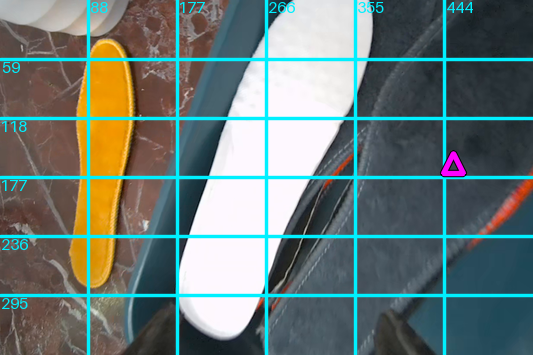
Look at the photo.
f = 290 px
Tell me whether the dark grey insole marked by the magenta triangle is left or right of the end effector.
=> Right
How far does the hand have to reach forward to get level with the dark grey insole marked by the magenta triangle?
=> 7.3 cm
